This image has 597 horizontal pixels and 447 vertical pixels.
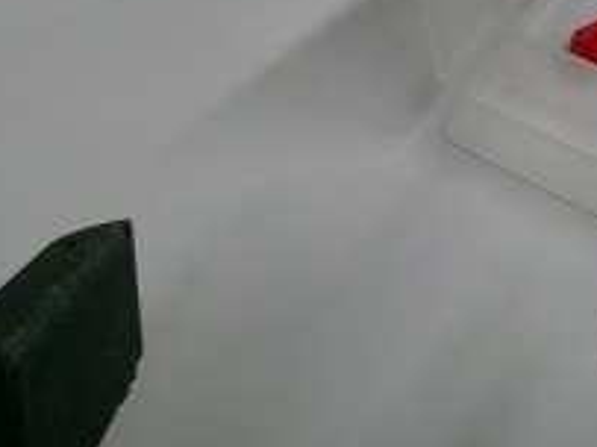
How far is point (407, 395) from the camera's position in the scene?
6.13 inches

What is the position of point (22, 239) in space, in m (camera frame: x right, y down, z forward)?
(-0.075, 0.004, 0.177)

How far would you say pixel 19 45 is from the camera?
22.5 centimetres

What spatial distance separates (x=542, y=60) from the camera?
9.30 inches

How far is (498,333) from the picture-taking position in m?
0.167

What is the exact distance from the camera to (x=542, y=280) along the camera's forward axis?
0.177 meters

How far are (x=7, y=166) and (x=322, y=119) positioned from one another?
9.8 centimetres

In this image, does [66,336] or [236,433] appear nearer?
[66,336]

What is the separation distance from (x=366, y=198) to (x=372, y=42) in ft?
0.247

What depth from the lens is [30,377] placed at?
0.065 meters

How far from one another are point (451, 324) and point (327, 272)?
0.118ft

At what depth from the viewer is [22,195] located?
18.6cm

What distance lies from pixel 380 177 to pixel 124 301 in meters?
0.121

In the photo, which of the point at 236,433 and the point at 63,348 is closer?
the point at 63,348

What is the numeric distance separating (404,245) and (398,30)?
0.328 feet

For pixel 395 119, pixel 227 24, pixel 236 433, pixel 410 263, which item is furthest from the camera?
pixel 227 24

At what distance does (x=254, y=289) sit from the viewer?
0.562 ft

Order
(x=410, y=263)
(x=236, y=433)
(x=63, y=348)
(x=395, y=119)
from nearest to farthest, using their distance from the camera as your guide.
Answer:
(x=63, y=348) < (x=236, y=433) < (x=410, y=263) < (x=395, y=119)

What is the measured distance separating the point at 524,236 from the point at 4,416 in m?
0.156

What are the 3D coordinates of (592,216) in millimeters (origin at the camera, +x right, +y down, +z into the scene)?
(91, -2, 193)

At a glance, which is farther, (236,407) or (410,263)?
(410,263)

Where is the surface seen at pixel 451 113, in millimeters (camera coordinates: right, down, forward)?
(50, -36, 205)

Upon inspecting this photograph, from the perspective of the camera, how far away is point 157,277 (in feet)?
0.566
